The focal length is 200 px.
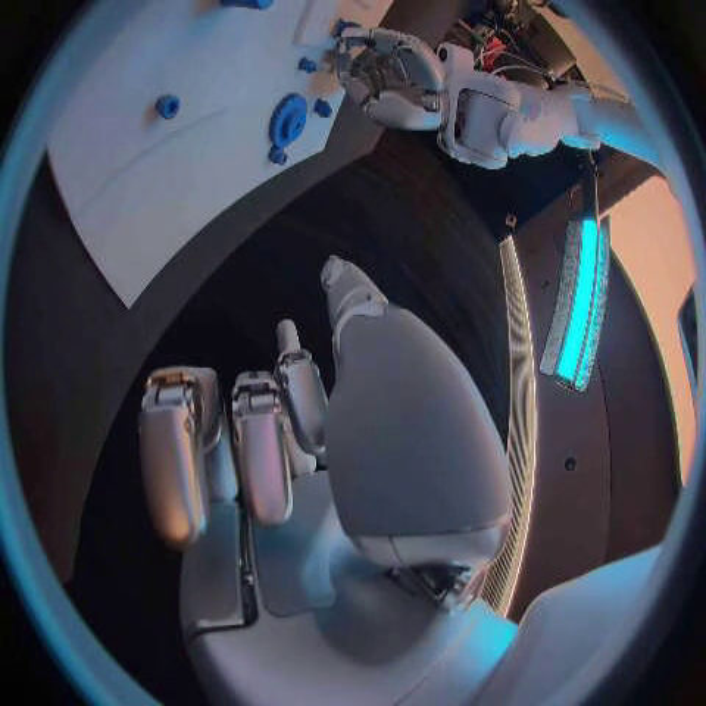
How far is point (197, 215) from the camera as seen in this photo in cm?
16.1

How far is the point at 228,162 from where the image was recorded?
0.501ft

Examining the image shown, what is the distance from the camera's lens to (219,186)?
165 millimetres

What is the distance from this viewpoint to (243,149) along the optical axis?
0.157 metres
